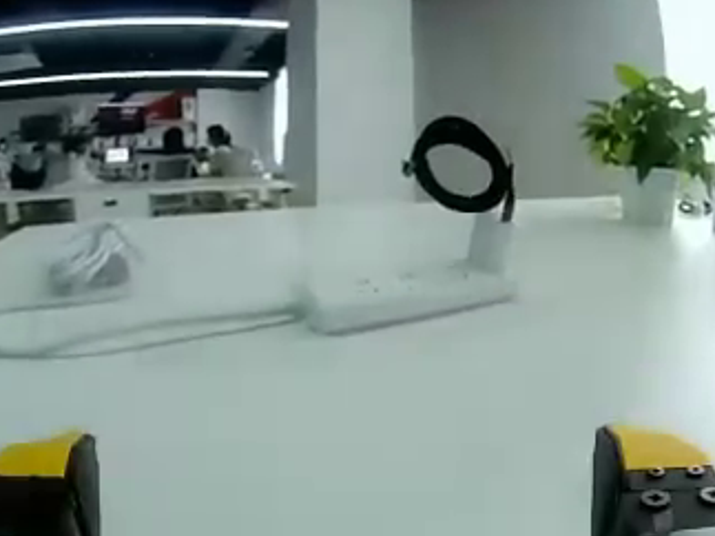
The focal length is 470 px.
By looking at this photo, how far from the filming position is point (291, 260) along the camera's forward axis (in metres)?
0.586

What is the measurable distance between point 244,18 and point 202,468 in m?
4.947

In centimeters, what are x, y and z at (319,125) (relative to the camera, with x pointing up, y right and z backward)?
(96.0, -25.1, -305.7)

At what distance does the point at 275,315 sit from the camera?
0.375 metres

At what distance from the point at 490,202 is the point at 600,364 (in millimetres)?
184

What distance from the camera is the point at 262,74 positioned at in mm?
5374

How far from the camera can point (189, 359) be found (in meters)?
0.290

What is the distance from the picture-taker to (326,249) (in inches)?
25.50

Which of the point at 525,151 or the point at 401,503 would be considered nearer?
the point at 401,503

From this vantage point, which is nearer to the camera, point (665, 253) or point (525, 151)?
point (665, 253)

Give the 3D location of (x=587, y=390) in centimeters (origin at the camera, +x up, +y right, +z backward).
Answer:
(-7.4, 13.3, -24.4)

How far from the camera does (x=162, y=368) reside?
274 mm

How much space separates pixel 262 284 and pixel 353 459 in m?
0.299

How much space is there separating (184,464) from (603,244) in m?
0.683

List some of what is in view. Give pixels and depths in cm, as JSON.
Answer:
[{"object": "charger", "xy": [490, 246], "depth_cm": 41.2}, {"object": "desk", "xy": [333, 506], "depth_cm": 16.6}]

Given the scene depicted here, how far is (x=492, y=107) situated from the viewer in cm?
319.4

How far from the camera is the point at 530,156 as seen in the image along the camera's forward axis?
296.5 cm

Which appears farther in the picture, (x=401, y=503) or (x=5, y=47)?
(x=5, y=47)
